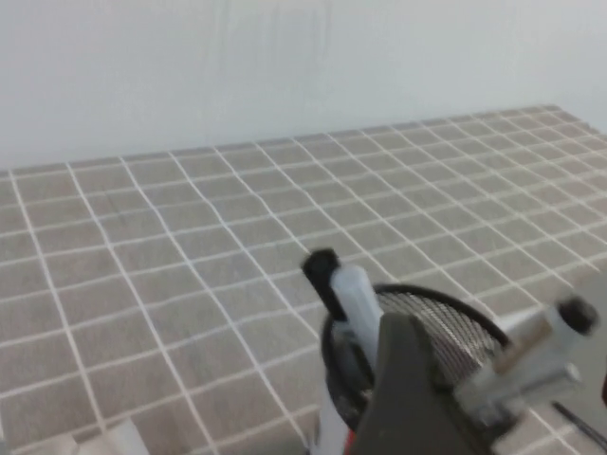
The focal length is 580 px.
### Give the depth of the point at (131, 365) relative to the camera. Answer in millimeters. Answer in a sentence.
The camera is separated from the point at (131, 365) by 380 millimeters.

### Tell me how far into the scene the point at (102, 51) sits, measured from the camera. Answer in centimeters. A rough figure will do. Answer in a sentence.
The z-distance from the camera to the point at (102, 51) is 54 centimeters.

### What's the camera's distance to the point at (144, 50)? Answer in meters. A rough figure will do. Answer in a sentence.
The z-distance from the camera to the point at (144, 50) is 0.56 meters.

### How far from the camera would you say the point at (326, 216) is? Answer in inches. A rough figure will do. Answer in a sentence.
The depth of the point at (326, 216) is 22 inches.

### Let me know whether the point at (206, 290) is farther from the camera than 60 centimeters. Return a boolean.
false

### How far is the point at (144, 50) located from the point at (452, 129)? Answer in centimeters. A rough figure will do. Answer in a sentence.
Going straight from the point at (144, 50) to the point at (452, 129) covers 41 centimeters.

